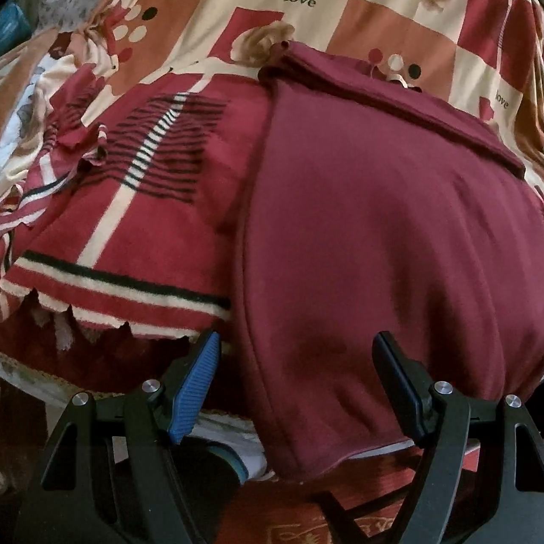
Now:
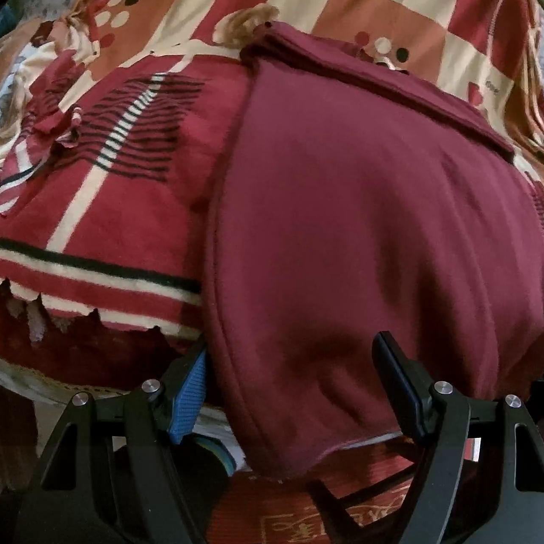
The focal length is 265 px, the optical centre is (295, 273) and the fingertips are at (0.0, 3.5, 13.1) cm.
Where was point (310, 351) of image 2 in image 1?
[325, 363]
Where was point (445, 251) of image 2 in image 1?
[453, 270]
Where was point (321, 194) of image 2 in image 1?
[339, 218]
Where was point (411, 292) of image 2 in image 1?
[421, 310]
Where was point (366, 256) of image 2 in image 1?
[379, 277]
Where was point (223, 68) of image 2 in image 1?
[242, 89]
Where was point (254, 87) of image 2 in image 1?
[274, 109]
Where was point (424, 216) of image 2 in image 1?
[434, 236]
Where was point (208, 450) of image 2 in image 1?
[221, 458]
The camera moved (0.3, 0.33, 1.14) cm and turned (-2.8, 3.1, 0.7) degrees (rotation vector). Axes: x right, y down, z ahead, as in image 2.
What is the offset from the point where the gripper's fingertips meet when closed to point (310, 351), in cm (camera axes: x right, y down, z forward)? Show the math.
Match in image 1: (325, 363)
Lens distortion: small
With the camera's turn undone = (325, 363) rotated by (2.8, -3.1, -0.7) degrees = (311, 348)
Disparity in y = 348 - 351 = -3 px, too small to triangulate
Depth: about 11.6 cm
Right of the camera: about 0.6 cm
Down from the camera: about 3.6 cm
From the fingertips = (right, down, depth) - fingertips = (0.6, 3.6, 11.6) - (0.0, 3.5, 13.1) = (0.6, 0.1, -1.5) cm
Would closing now pinch that exact spot? yes
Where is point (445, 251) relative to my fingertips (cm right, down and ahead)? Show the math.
Match in image 1: (453, 270)
Lens distortion: too large to triangulate
Depth: about 15.2 cm
Right of the camera: about 9.7 cm
Down from the camera: about -1.4 cm
From the fingertips = (right, down, depth) - fingertips = (9.7, -1.4, 15.2) - (0.0, 3.5, 13.1) = (9.7, -4.9, 2.1) cm
Would closing now pinch that exact spot? no
